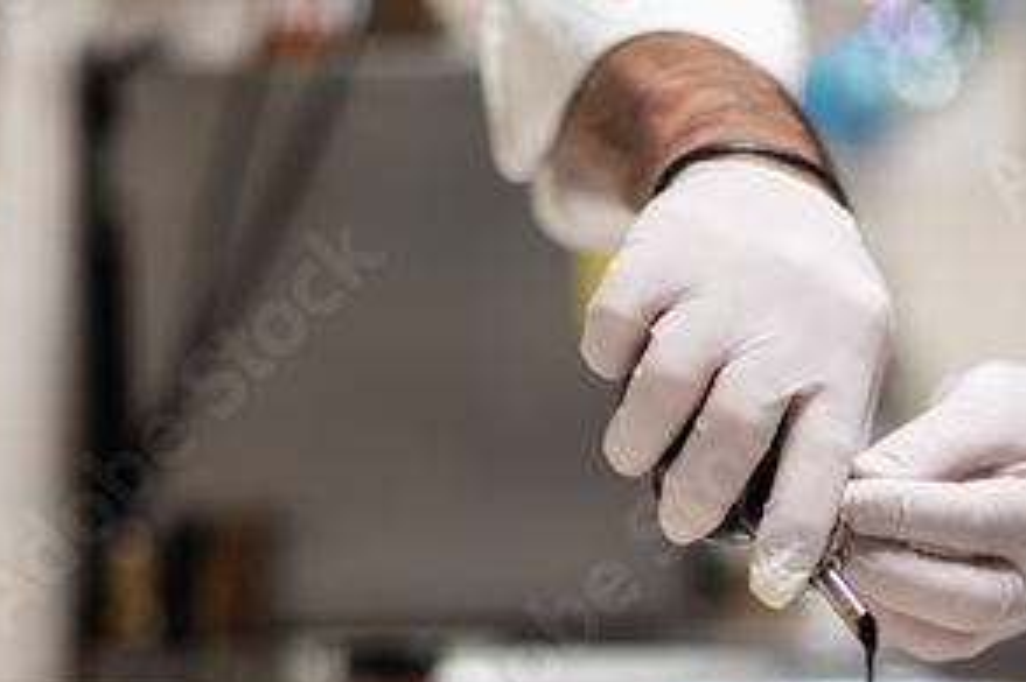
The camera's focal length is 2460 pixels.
How wide is the white latex glove at (744,354) from the gripper's point of view? No need to be exact. 103mm.
